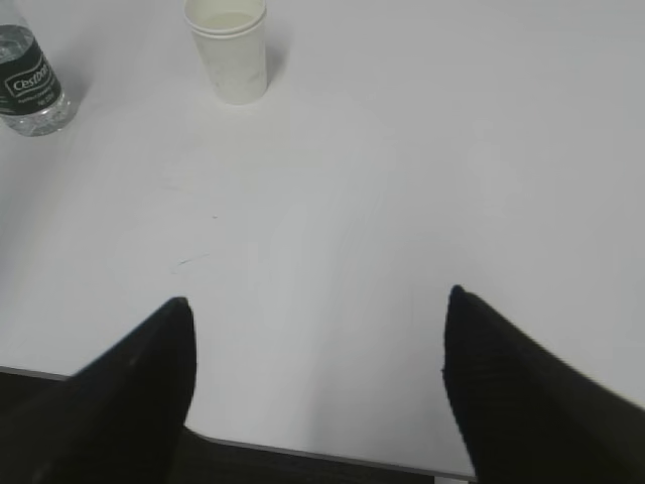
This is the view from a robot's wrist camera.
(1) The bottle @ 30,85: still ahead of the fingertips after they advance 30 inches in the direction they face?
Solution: No.
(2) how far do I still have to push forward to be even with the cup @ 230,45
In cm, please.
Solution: About 34.7 centimeters.
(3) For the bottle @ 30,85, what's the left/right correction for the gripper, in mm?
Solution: Left: 231 millimeters.
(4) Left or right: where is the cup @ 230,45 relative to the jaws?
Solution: Left.
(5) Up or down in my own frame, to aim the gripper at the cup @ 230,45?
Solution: Up.
